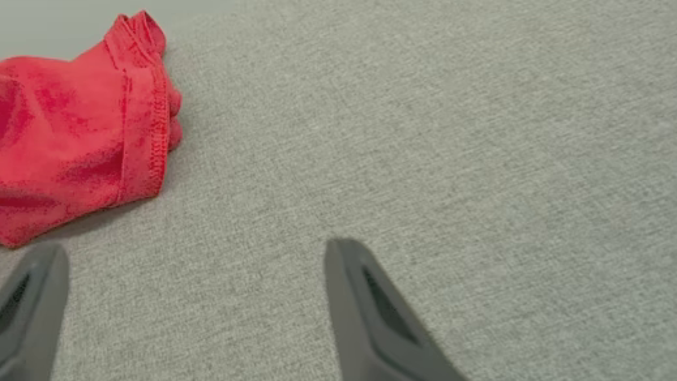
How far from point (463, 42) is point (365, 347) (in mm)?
259

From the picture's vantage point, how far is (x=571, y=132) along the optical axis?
0.266 m

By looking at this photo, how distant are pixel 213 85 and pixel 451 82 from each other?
117mm

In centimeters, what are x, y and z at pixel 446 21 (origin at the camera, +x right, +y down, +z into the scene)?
(5.1, -8.3, 34.4)

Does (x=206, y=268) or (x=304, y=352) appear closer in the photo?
(x=304, y=352)

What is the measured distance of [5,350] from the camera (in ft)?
0.251

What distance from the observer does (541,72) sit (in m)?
0.298

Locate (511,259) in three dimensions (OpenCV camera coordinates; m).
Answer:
(0.053, 0.022, 0.223)

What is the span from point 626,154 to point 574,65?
2.38 inches

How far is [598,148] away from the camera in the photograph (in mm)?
258

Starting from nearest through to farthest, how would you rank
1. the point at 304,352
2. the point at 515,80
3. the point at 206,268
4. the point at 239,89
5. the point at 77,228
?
1. the point at 304,352
2. the point at 206,268
3. the point at 77,228
4. the point at 515,80
5. the point at 239,89

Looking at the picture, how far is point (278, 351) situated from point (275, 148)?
10.5cm

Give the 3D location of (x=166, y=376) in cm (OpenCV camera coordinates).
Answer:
(-5.4, 6.0, 20.1)

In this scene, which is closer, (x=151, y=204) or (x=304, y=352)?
(x=304, y=352)

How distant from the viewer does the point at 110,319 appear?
0.220m

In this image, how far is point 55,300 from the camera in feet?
0.300

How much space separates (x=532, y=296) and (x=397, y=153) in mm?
81

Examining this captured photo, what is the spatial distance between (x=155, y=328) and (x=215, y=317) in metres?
0.021

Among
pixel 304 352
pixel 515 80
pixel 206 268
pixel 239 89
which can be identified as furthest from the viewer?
pixel 239 89

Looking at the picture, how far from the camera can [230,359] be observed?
20.3cm

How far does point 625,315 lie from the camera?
20.5 centimetres

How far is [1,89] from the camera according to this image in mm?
252
